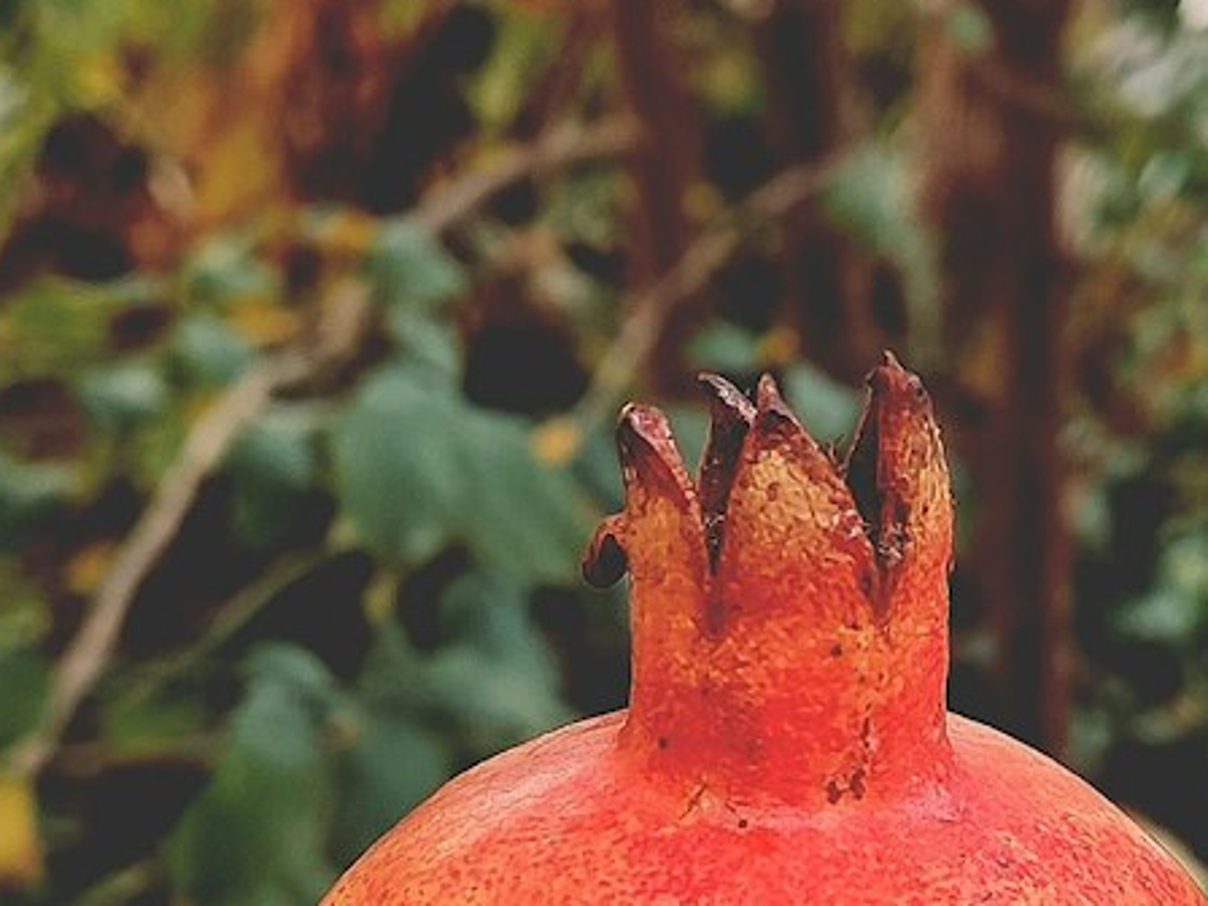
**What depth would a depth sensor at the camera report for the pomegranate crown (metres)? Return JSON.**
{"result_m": 0.181}

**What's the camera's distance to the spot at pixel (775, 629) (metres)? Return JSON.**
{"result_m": 0.180}

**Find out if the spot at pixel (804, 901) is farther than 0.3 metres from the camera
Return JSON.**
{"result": false}

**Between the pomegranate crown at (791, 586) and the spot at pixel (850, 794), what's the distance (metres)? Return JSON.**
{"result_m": 0.011}

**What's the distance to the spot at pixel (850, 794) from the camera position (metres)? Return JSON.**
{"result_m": 0.181}

